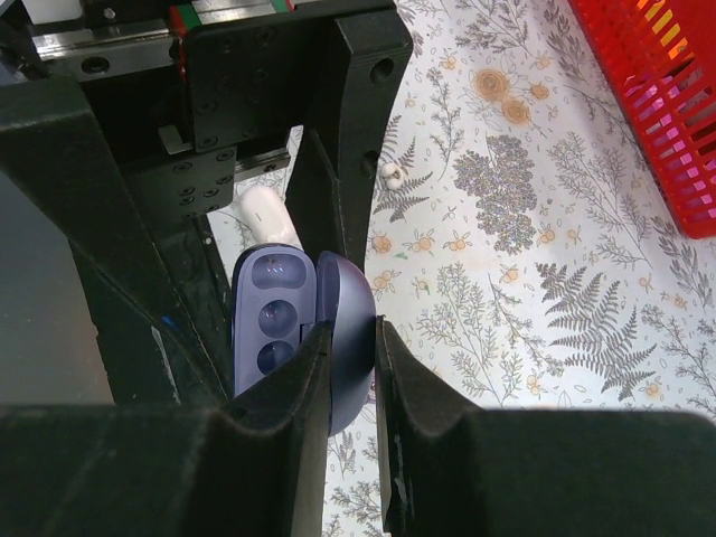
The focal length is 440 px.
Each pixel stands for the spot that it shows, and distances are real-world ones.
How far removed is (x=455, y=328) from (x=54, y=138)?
0.387m

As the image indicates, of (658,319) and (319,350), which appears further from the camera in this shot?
(658,319)

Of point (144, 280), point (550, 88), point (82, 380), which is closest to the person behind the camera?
point (144, 280)

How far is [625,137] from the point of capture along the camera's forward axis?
1.580 ft

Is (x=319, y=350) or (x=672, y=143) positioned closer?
(x=319, y=350)

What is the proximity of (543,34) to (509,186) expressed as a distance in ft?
0.636

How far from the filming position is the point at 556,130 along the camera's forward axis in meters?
0.478

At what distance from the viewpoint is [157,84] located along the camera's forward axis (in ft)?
0.410

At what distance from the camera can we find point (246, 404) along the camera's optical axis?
7.8 cm

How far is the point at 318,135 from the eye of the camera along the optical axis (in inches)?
5.88

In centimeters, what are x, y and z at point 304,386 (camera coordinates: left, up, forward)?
(1.1, -2.3, 8.8)

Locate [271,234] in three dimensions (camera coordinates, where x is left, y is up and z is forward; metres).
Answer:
(0.082, 0.037, 0.417)

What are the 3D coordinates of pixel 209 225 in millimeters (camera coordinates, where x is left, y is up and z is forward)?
(149, 48, 441)

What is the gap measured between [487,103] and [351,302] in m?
0.419

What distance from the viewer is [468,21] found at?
0.497 metres

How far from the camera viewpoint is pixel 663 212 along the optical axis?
1.534 feet

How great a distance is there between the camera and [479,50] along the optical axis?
0.491m

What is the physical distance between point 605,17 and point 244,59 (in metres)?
0.506

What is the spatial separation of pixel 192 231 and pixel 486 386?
12.87 inches

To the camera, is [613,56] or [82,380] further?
[613,56]

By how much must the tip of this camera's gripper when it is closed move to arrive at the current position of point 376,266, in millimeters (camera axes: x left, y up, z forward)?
(-19, 26, 290)

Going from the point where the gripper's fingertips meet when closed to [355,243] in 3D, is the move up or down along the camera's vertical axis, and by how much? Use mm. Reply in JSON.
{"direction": "up", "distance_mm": 30}

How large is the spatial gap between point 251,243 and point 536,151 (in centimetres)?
31.8

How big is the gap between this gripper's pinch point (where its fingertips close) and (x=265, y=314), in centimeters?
3.0

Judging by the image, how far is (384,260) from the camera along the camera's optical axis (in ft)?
1.448

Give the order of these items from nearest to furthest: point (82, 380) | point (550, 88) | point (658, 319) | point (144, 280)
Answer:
1. point (144, 280)
2. point (82, 380)
3. point (658, 319)
4. point (550, 88)

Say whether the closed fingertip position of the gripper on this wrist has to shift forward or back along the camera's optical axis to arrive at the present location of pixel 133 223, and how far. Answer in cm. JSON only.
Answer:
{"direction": "back", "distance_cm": 3.2}
